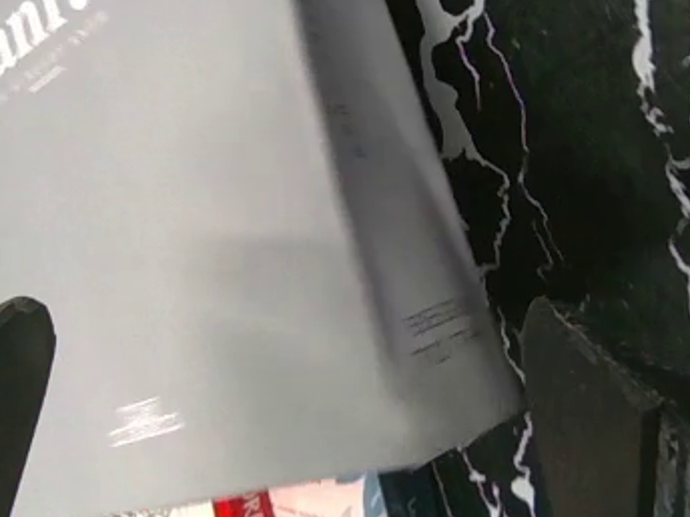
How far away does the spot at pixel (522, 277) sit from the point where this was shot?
21.5 cm.
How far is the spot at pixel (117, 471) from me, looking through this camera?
21.8 cm.
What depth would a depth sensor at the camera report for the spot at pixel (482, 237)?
21.9 cm.
